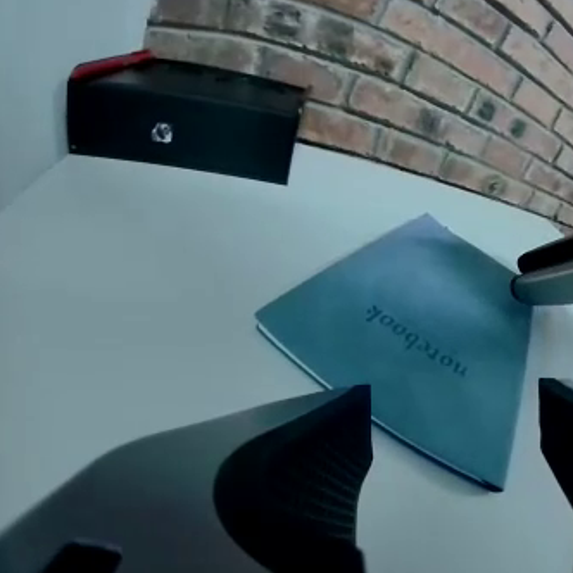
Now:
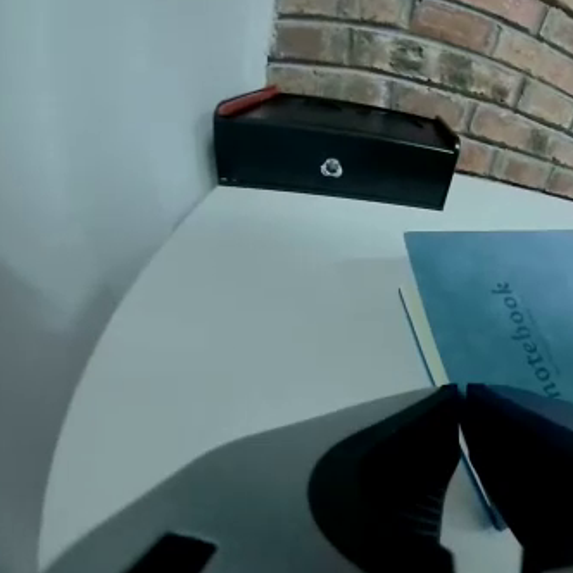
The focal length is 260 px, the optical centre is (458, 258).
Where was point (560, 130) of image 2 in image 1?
[454, 112]
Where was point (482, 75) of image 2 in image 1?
[364, 44]
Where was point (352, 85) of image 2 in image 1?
[224, 50]
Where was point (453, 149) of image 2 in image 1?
[295, 114]
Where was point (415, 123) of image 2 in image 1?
[279, 90]
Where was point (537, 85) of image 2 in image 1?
[428, 60]
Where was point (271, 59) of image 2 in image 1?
[150, 23]
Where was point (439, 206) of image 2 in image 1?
[283, 180]
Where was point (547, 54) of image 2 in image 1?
[442, 28]
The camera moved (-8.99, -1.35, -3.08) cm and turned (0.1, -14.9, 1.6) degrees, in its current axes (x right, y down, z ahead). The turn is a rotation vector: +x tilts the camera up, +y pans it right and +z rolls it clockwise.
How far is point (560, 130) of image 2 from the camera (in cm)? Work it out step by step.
In image 1: (454, 112)
Lens distortion: too large to triangulate
Depth ≈ 41.1 cm
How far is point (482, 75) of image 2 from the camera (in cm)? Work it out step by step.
In image 1: (364, 44)
Lens distortion: too large to triangulate
Depth ≈ 33.0 cm
